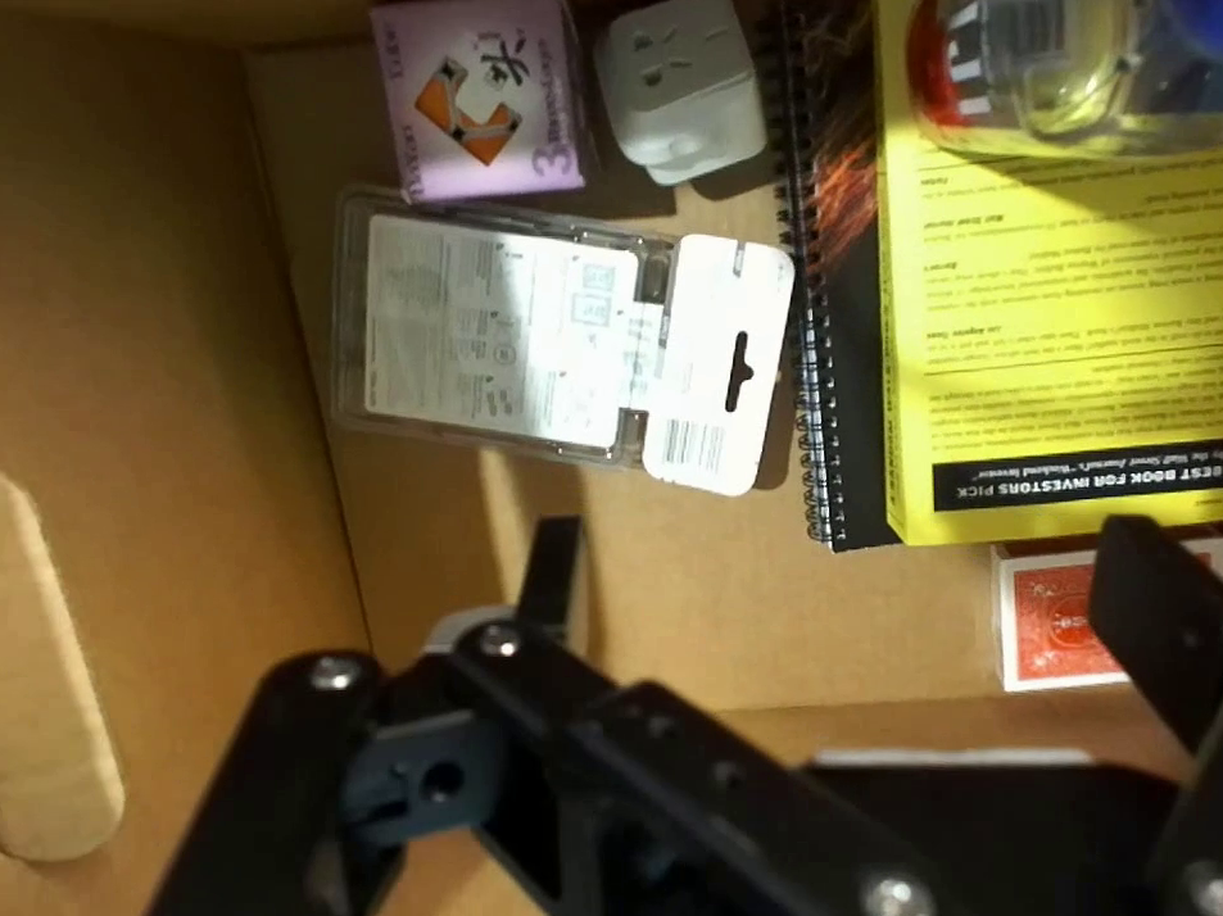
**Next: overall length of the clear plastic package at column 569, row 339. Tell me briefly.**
17.5 cm end to end.

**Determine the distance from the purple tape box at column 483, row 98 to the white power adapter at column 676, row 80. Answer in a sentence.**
That's roughly 6.3 cm.

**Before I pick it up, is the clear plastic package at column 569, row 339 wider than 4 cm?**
Yep.

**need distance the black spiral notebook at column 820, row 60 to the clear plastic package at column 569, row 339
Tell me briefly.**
13.9 cm

